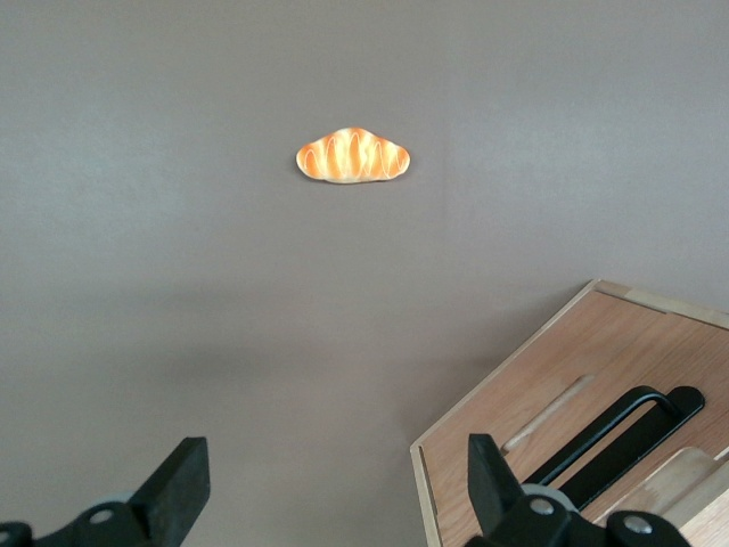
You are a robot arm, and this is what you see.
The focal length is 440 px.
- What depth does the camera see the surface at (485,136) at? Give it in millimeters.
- 555 millimeters, roughly.
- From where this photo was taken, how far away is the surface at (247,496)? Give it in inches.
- 24.7 inches, roughly.
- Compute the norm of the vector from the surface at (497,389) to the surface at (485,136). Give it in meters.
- About 0.315 meters.
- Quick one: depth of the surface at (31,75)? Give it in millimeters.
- Somewhere near 519 millimeters.
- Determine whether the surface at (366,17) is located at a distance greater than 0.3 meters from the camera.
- yes
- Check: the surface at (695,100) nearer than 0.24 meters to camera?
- no
